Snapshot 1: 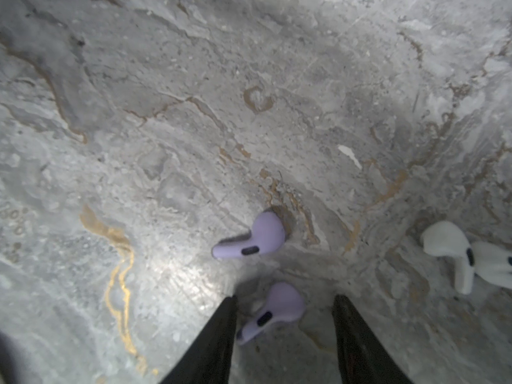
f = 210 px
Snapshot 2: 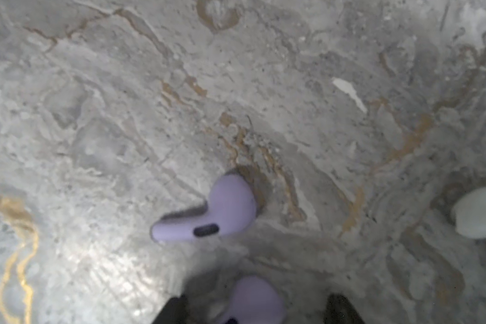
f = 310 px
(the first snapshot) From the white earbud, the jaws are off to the left as seen in the photo.
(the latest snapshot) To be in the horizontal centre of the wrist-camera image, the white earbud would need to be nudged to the left.
